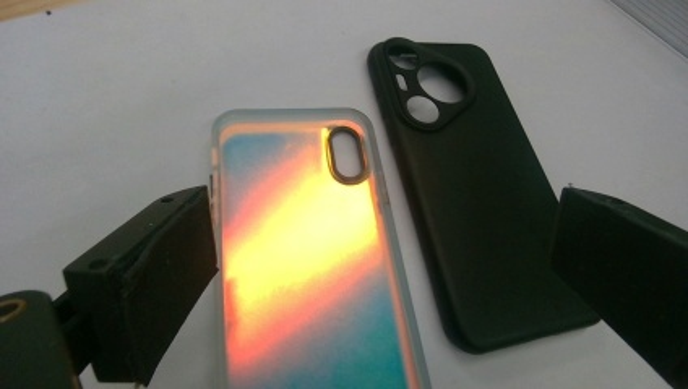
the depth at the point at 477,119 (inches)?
7.4 inches
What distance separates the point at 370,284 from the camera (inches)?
5.8 inches
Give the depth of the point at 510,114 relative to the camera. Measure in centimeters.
19.4 centimeters
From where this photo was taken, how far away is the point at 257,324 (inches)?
5.2 inches
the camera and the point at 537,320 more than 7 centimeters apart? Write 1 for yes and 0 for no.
1
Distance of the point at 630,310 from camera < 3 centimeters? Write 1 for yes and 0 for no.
0
